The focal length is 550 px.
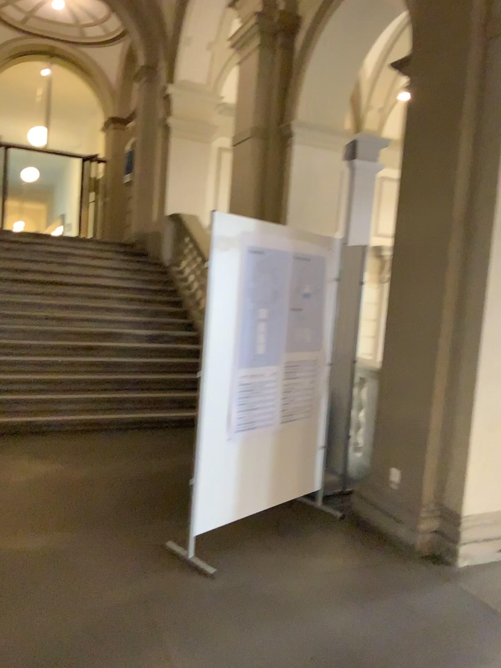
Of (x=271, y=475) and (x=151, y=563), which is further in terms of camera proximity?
(x=271, y=475)

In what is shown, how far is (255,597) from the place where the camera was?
2764 mm

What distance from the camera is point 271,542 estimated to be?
11.1 feet

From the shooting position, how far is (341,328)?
419 centimetres

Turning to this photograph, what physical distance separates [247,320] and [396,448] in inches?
52.1

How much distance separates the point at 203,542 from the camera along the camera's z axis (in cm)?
329

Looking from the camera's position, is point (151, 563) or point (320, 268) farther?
point (320, 268)

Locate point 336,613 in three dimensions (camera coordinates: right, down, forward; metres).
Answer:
(0.41, 1.36, 2.69)

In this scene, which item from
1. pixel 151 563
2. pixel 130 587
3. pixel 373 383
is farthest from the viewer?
pixel 373 383

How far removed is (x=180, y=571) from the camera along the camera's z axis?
2959 mm

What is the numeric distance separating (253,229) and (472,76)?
1.55 meters

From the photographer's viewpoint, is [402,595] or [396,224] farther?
[396,224]

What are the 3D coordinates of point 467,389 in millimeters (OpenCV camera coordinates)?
(1292, 340, 3326)

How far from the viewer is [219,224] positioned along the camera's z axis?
305 cm

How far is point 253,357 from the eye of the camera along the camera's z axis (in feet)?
10.9

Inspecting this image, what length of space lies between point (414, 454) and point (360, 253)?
1570 mm

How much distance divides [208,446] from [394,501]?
1.33 meters

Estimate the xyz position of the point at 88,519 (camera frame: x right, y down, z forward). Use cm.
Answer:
(-103, 119, 352)

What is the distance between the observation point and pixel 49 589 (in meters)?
2.69

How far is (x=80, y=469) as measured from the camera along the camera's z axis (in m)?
4.37

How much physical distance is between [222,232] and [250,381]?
0.90 metres

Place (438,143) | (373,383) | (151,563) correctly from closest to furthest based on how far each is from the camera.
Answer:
(151,563) < (438,143) < (373,383)

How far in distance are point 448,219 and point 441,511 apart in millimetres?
1767
